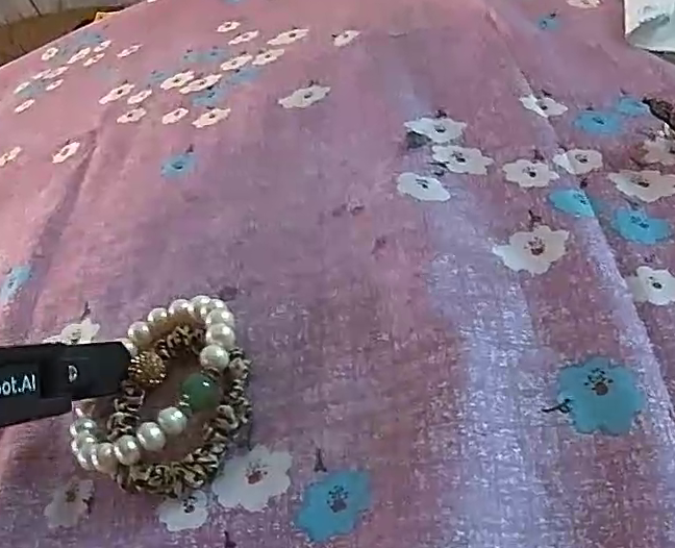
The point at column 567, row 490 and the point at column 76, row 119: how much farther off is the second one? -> 0.279m
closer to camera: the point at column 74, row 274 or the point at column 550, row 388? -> the point at column 550, row 388
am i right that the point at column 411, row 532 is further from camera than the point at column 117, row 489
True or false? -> false
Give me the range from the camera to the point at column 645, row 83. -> 0.282m
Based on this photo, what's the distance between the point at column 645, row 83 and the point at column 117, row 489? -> 0.292m
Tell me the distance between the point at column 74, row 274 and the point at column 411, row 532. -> 0.207m
